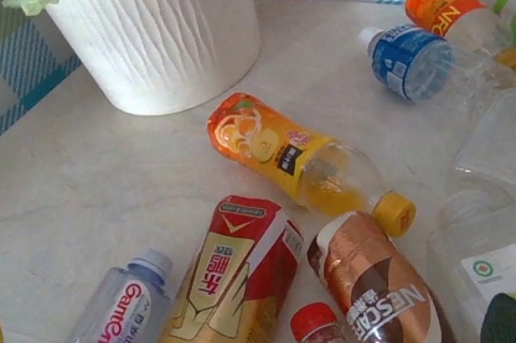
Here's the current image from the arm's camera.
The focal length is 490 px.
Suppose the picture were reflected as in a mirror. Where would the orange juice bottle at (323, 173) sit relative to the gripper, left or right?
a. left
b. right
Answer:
a. left
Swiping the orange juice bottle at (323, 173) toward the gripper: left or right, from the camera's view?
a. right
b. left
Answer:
b. left
